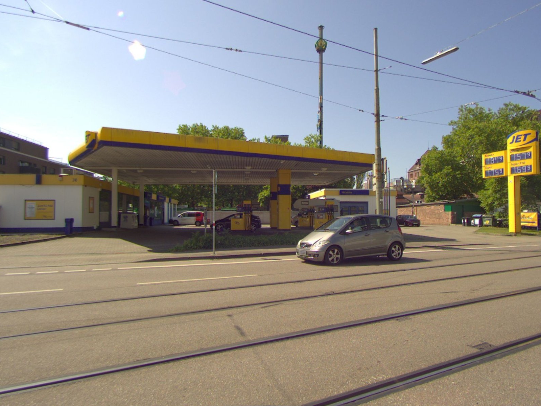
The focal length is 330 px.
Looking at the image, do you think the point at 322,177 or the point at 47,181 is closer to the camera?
the point at 47,181

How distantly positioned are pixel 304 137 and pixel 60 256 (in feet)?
188

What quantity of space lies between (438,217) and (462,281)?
150 feet

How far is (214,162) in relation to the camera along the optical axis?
23.3 m

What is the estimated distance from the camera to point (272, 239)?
17.3 metres

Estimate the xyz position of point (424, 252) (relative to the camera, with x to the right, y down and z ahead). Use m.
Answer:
(6.27, 1.92, 13.51)

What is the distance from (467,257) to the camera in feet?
38.2

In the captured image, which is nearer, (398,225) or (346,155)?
(398,225)

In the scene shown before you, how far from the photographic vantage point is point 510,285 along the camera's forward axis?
23.0 ft

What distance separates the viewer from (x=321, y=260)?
11.3 meters

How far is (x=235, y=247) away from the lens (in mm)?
15464

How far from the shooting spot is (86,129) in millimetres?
16810

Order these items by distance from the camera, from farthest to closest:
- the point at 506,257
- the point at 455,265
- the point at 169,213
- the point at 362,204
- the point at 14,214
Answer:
1. the point at 169,213
2. the point at 362,204
3. the point at 14,214
4. the point at 506,257
5. the point at 455,265

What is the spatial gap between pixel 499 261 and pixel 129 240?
16.7 m

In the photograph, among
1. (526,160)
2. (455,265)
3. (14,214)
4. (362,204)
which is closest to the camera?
(455,265)

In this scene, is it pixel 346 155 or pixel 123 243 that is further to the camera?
pixel 346 155

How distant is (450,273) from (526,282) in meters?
1.56

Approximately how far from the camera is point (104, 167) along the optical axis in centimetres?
2578

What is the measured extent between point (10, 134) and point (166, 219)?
152 feet

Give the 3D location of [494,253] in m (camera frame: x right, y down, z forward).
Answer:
(8.72, 1.89, 12.96)

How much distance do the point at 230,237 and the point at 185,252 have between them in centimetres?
354

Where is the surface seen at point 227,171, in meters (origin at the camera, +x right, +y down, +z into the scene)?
(-3.66, -2.59, 28.55)

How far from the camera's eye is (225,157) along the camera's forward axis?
21406 mm
